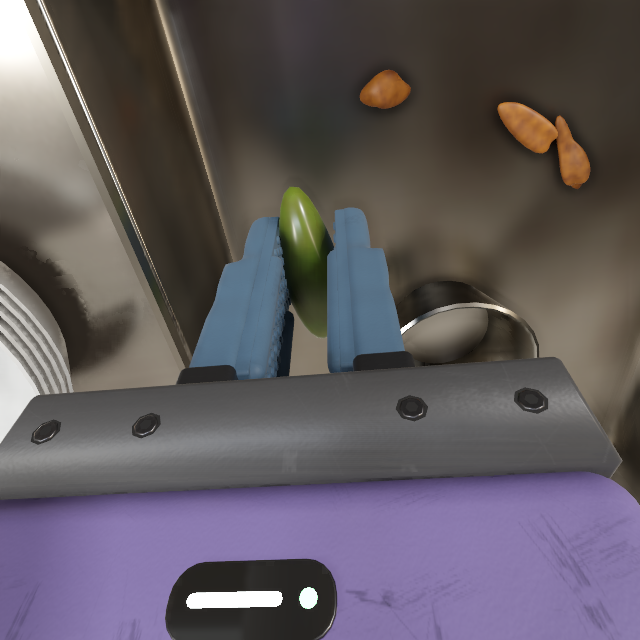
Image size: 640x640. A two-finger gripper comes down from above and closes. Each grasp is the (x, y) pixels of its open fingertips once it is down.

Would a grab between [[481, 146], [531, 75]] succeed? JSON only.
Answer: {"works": true}

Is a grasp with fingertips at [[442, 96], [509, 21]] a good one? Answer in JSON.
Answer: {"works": false, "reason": "misses"}

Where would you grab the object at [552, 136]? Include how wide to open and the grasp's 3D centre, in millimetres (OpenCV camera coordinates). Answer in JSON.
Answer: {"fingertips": [[490, 180], [603, 95]], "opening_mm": 52, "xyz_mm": [101, -81, 179]}

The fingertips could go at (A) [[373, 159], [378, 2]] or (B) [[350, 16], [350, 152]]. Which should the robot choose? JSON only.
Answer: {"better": "A", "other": "slips"}

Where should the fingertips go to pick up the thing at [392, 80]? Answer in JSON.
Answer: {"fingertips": [[382, 133], [389, 37]]}

